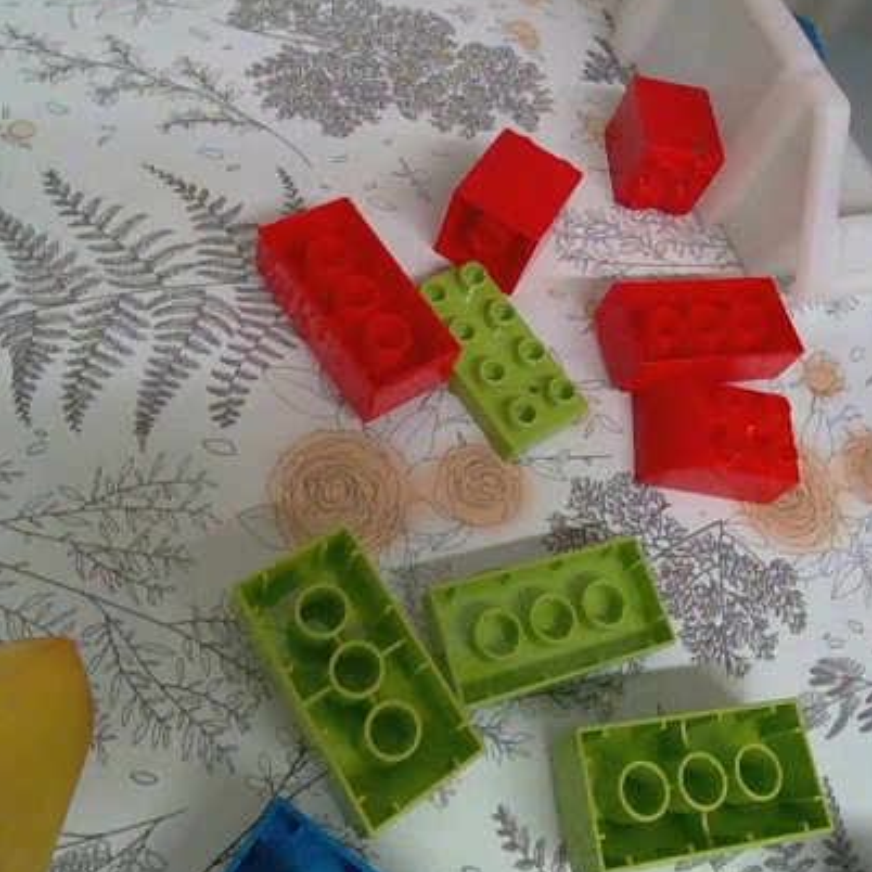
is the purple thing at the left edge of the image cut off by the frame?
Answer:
It is cut off by the frame, but it's yellow, not purple.
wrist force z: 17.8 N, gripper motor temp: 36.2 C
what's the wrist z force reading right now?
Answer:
The wrist z force reads 17.8 N.
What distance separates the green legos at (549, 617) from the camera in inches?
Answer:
9.0
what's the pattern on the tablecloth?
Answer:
line-drawn ferns, leaves and peach flowers
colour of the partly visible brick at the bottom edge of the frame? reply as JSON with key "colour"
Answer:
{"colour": "blue"}
